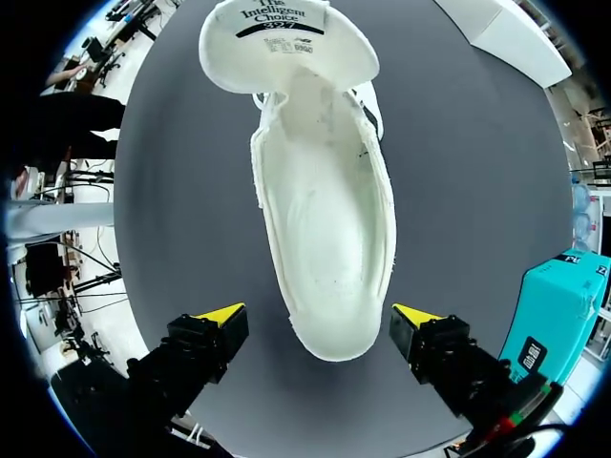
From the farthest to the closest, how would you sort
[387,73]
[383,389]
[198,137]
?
[383,389] → [198,137] → [387,73]

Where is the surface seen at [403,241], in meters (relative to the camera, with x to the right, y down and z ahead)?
(0.087, 0.007, 0.196)

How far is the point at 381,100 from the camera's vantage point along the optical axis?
0.180m

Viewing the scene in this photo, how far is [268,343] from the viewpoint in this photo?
21.7 cm

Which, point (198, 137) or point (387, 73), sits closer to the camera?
point (387, 73)

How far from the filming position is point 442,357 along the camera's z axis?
2.02 inches

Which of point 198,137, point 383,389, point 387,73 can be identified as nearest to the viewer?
point 387,73

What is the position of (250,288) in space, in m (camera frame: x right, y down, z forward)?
(-0.077, 0.060, 0.210)

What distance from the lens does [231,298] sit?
0.213 metres

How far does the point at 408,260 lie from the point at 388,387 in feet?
0.654

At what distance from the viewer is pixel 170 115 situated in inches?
7.58

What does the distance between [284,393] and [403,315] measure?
257 millimetres

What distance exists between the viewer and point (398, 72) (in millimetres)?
172

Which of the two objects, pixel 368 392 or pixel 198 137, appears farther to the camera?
pixel 368 392

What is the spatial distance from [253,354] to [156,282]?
179mm

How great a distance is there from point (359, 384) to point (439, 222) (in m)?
0.235

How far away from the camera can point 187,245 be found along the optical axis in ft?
0.687

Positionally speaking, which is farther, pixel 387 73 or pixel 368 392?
pixel 368 392

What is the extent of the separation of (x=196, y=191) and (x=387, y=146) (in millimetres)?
221

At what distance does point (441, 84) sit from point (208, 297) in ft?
1.340

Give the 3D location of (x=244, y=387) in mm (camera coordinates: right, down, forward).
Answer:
(-118, 241, 231)

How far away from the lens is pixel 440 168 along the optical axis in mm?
185

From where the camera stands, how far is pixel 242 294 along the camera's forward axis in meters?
0.211
